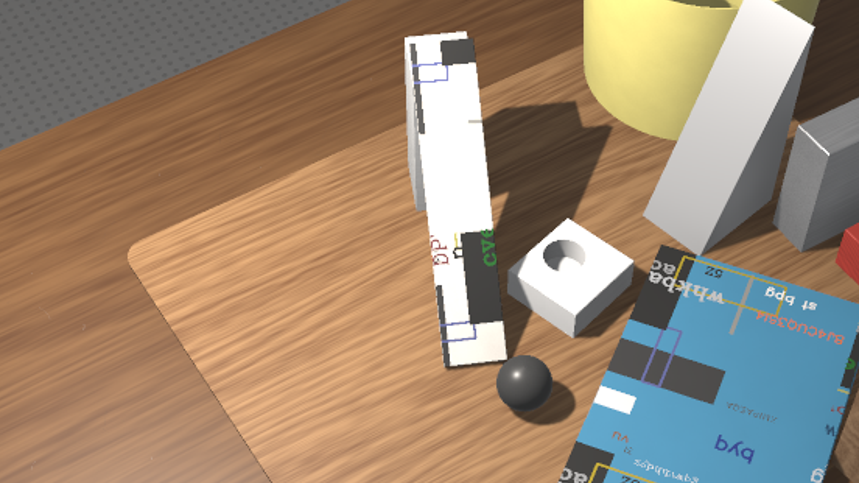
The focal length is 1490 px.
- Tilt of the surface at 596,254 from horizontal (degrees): 0
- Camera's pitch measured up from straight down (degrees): 41
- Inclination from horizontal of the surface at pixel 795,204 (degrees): 90
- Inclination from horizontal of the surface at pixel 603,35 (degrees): 87
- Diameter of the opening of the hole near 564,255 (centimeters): 3.2
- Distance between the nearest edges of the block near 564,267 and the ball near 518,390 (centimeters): 4.7
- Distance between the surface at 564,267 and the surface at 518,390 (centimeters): 13.9
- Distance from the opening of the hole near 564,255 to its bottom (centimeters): 2.0
